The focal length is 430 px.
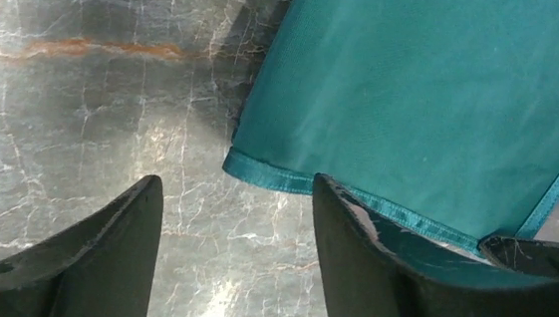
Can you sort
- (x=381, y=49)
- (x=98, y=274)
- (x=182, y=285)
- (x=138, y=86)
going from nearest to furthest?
(x=98, y=274) < (x=138, y=86) < (x=381, y=49) < (x=182, y=285)

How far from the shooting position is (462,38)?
208mm

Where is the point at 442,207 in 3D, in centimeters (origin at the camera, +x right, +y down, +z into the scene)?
(9.4, 2.8, 26.1)

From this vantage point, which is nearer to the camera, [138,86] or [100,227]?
[100,227]

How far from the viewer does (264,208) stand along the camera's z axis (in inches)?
8.24

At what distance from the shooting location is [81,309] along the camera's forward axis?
73mm

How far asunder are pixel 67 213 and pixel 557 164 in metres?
0.286

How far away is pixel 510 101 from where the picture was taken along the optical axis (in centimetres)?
24.3

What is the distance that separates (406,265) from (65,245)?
2.61 inches

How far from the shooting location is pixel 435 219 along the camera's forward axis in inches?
10.36

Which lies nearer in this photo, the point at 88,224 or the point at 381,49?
the point at 88,224

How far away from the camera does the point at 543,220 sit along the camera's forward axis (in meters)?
0.302

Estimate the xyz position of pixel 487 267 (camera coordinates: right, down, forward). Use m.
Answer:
(0.036, 0.019, 0.081)

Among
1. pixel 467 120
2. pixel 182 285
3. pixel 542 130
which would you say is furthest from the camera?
pixel 542 130

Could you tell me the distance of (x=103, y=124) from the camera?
157 mm

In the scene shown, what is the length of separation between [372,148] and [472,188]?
0.085 metres

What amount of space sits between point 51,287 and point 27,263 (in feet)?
0.061

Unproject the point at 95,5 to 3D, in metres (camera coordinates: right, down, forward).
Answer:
(-0.062, -0.052, 0.138)

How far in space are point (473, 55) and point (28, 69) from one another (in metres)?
0.197

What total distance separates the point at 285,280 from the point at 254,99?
112 mm

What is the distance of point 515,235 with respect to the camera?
29.7 centimetres

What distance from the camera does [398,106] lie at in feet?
0.692

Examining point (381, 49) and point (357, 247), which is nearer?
point (357, 247)
